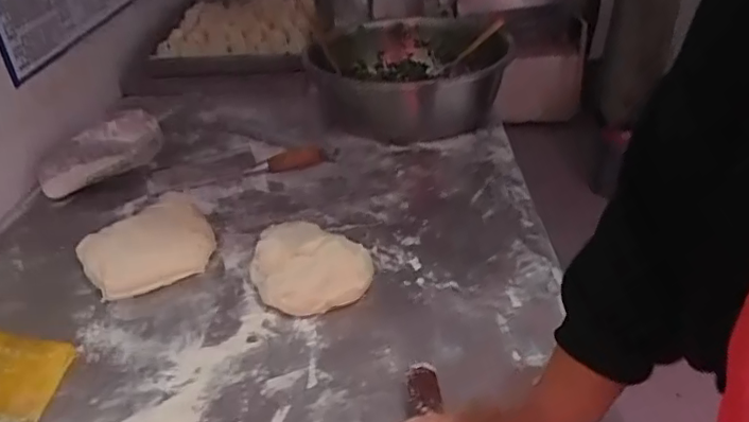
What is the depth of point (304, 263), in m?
0.714
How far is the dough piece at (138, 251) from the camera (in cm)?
78.5
